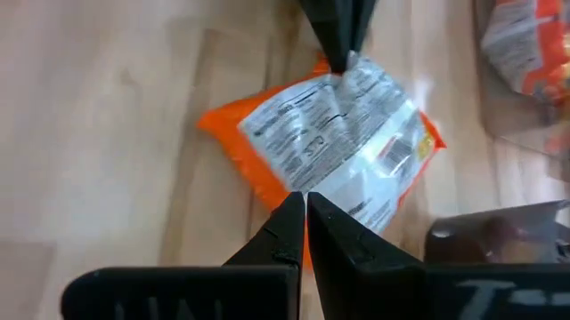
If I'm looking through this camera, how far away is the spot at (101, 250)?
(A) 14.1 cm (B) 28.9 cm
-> A
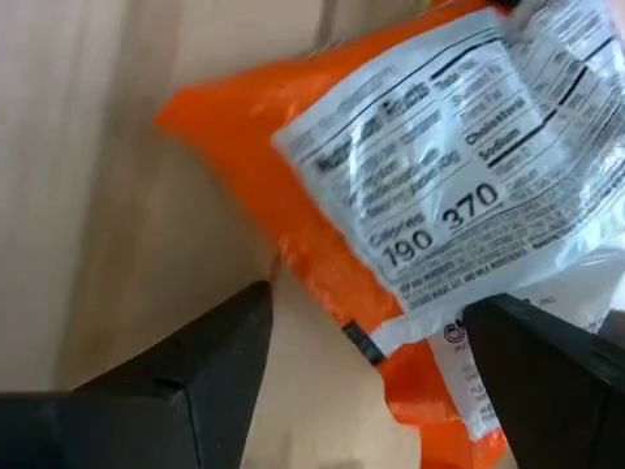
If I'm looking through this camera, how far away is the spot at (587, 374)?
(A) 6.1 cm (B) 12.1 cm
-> A
